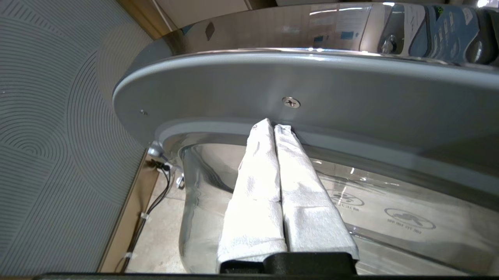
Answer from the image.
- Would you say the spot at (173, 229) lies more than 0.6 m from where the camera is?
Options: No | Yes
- Yes
